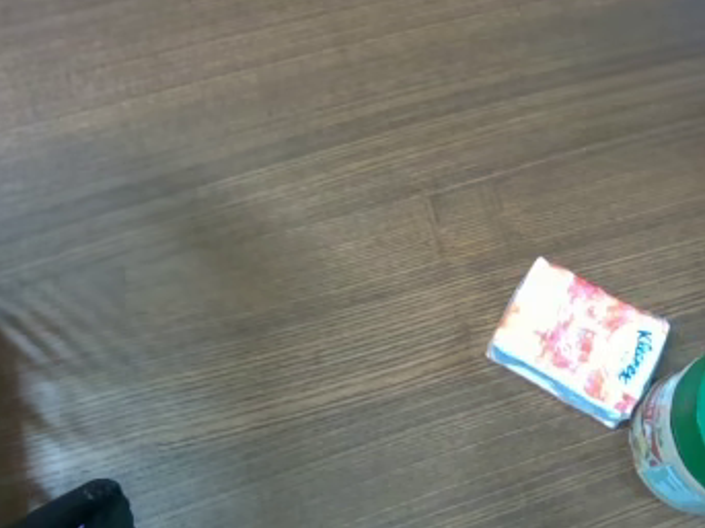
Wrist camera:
* **estimated depth of the spot at pixel column 317, row 1:** 16.6 inches
* **the spot at pixel column 473, row 109 depth:** 15.1 inches
* **line length the spot at pixel column 537, row 524 to the spot at pixel column 580, row 461:** 1.4 inches
* **less depth (the spot at pixel column 255, row 194 vs the spot at pixel column 537, row 524):** The spot at pixel column 537, row 524
* **farther-by the spot at pixel column 186, row 122 vs the spot at pixel column 580, row 461:** 3.5 inches
